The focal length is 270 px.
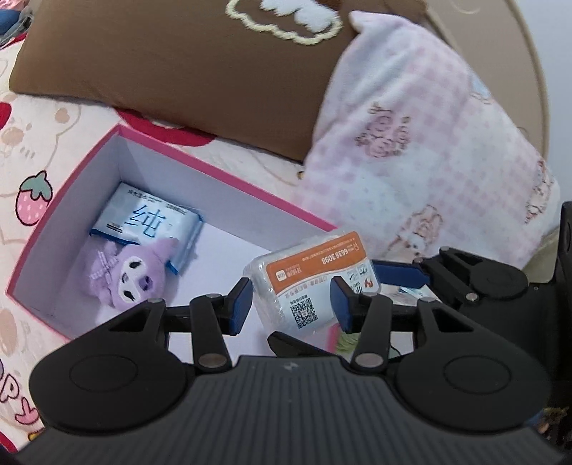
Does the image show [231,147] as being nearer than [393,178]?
No

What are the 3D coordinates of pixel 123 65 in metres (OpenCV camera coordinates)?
(-0.234, -0.217, 0.276)

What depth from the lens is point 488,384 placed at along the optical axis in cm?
4.1

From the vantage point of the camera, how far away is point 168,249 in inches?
10.50

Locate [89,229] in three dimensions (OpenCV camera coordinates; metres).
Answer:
(-0.233, 0.011, 0.248)

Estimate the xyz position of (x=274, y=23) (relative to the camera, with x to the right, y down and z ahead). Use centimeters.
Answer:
(-2.0, -25.5, 27.7)

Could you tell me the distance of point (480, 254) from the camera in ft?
1.437

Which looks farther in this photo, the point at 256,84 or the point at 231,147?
the point at 231,147

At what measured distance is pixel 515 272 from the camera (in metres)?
0.123

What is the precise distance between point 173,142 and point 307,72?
0.707 feet

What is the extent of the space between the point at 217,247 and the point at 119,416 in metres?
0.302

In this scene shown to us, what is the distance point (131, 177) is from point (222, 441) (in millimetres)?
327

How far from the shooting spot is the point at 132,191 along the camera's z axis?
0.952 feet

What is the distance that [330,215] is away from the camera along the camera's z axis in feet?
1.173

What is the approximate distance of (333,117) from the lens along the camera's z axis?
13.48 inches

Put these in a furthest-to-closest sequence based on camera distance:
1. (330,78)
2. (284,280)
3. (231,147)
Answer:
(231,147) → (330,78) → (284,280)

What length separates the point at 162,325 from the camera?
0.258 ft

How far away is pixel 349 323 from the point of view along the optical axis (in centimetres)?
10.4

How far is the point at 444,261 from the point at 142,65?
0.416 metres

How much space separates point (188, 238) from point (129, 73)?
0.252m

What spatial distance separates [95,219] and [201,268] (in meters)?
0.147

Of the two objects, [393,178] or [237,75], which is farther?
[393,178]

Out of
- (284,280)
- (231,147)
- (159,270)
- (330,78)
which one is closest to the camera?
(284,280)
